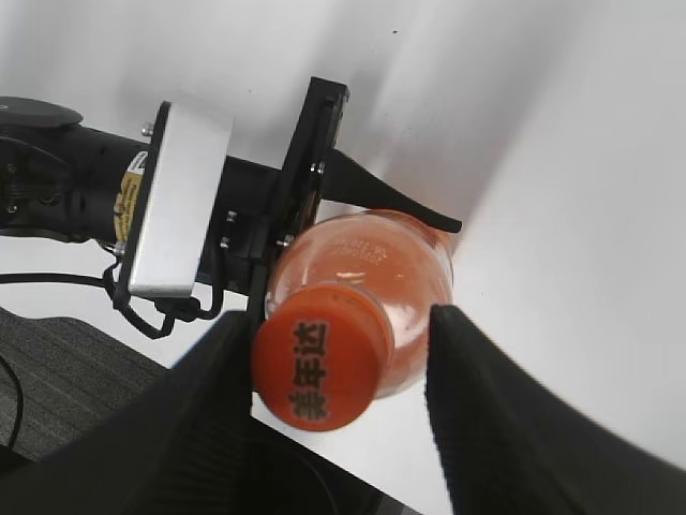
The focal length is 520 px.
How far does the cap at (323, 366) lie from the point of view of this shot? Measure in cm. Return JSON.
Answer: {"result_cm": 11.1}
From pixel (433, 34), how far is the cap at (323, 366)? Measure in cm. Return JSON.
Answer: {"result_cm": 26.6}
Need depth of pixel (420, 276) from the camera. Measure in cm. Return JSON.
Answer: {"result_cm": 14.7}
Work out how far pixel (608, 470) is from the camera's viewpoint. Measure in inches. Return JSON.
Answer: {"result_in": 2.5}
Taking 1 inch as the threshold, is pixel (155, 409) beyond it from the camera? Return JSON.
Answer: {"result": true}
